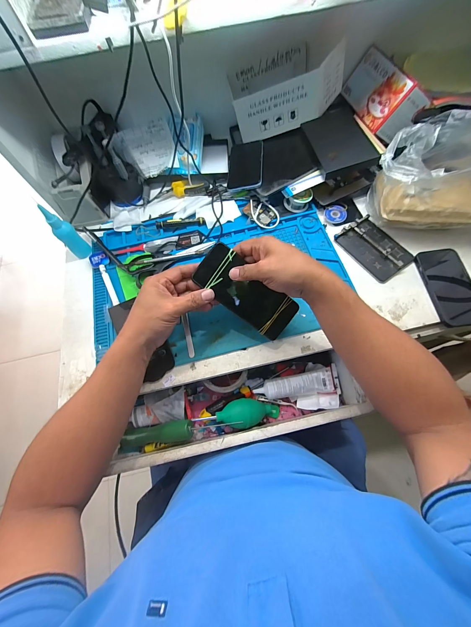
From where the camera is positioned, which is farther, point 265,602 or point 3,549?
point 3,549

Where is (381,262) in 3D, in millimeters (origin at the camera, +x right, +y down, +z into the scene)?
(277, -97, 472)

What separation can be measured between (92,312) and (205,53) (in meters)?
0.567

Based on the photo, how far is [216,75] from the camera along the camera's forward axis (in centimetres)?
53.6

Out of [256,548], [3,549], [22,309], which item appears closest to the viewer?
[256,548]

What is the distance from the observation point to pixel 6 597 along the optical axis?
0.668 ft

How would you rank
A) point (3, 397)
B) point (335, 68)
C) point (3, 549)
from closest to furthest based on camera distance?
point (3, 549)
point (335, 68)
point (3, 397)

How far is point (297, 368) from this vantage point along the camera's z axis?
49.9 centimetres

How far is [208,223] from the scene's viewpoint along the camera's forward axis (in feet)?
1.708

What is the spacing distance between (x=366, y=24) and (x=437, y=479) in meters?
0.818

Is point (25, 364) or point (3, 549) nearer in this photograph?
point (3, 549)

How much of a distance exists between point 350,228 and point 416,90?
0.977ft

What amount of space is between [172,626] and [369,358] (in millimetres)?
290

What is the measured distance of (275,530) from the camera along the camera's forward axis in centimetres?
24.2

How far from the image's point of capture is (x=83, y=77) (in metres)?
0.525

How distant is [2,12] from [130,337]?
40.1 centimetres

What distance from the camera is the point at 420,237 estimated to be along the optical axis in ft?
1.602

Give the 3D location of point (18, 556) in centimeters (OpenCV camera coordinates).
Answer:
(-20.4, 22.9, 23.4)

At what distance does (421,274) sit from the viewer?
0.462 meters

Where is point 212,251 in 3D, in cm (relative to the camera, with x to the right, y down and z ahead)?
(-3.5, -9.4, 37.8)

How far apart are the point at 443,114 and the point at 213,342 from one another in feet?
1.791

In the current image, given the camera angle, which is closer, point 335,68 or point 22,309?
point 335,68

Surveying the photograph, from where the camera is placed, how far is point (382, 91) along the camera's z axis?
52.4 cm
